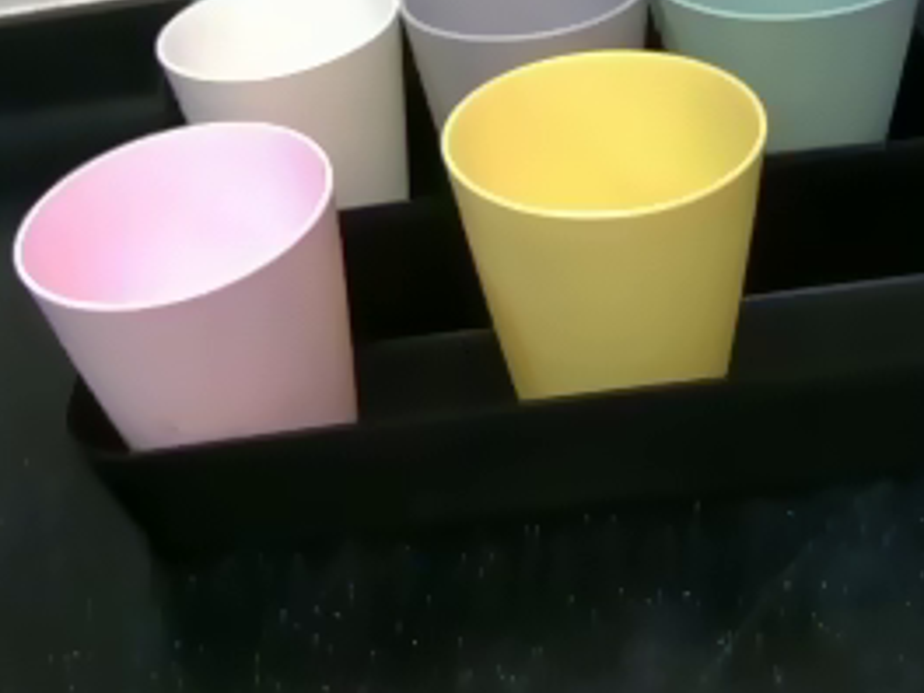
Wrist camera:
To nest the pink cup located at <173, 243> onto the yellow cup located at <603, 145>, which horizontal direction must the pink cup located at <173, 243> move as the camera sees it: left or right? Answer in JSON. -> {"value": "right"}
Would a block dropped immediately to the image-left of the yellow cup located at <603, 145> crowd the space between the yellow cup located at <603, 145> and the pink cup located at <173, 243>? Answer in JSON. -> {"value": "yes"}
